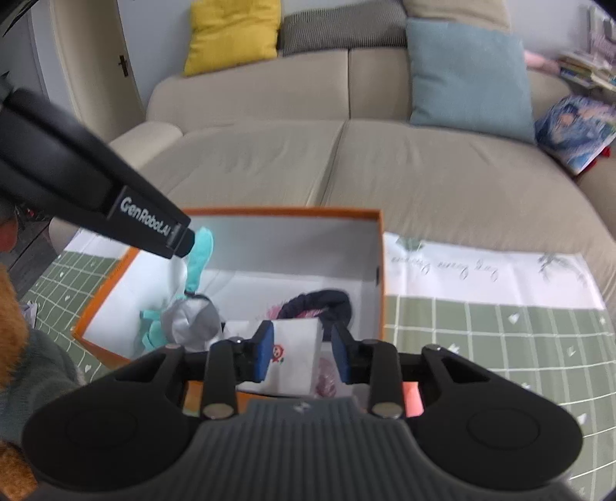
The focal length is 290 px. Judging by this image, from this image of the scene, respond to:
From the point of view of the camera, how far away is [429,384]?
0.256ft

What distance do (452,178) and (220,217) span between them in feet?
1.496

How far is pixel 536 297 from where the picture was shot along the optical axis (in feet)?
0.995

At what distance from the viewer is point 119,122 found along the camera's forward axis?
210.6cm

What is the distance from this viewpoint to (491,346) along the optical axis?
272 mm

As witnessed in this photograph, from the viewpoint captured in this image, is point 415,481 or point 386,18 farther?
point 386,18

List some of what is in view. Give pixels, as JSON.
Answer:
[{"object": "orange box", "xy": [379, 270]}]

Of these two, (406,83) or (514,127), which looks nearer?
(514,127)

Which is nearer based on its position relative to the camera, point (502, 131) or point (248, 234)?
point (248, 234)

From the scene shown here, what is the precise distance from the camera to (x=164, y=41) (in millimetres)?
1013

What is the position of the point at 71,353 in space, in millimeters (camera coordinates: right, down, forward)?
(-364, 147, 323)

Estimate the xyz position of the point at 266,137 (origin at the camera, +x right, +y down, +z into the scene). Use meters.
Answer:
(-0.113, -0.371, 0.812)

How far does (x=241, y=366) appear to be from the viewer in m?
0.100

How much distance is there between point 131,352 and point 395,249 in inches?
15.31

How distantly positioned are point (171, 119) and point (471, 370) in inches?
54.44

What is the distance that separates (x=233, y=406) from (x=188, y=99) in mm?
1300

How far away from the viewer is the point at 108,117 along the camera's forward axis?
1.959m

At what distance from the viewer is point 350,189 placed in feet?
1.771
